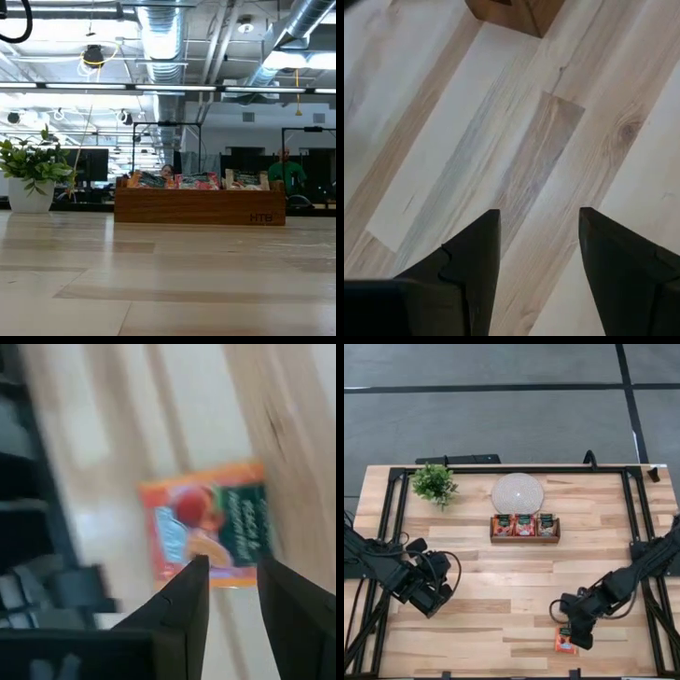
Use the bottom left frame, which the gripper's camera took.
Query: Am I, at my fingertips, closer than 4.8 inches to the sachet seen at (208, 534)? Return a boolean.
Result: true
